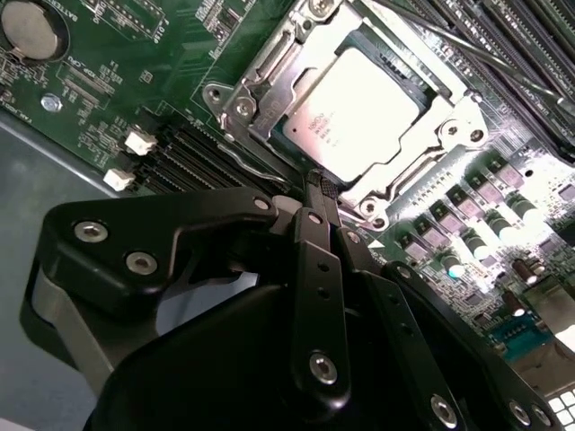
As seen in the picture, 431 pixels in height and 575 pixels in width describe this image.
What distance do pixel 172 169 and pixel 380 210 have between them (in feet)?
0.310

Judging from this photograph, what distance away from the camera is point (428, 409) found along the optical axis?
0.210ft

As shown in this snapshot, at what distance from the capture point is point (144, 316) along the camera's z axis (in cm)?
7.3

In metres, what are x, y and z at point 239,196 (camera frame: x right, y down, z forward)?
(-0.015, -0.005, 0.113)

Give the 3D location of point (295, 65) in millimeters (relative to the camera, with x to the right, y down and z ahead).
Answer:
(3, -54, 131)

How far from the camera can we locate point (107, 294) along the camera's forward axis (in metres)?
0.068

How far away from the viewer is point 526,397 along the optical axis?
0.274 feet

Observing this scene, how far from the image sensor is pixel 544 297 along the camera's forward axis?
178mm

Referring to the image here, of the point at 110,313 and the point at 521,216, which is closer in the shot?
the point at 110,313

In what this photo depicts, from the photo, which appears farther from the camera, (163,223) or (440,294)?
(440,294)

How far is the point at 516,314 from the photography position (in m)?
0.181

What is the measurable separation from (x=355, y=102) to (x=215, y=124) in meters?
0.059

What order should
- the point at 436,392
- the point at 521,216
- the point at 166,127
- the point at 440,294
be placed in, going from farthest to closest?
1. the point at 440,294
2. the point at 521,216
3. the point at 166,127
4. the point at 436,392

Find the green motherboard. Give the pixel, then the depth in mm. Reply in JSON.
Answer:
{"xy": [100, 81], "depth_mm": 143}

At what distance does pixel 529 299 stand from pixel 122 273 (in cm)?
19.8

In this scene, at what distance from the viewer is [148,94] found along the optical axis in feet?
0.476

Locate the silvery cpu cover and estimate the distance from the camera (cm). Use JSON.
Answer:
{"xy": [454, 121], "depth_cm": 13.9}

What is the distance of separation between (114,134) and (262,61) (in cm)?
7.3

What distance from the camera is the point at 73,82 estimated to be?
0.144 meters
